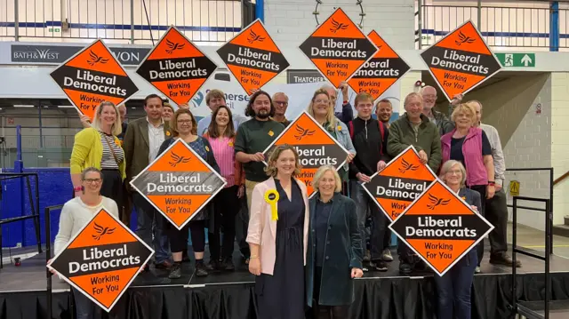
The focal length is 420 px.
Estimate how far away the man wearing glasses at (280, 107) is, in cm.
382.0
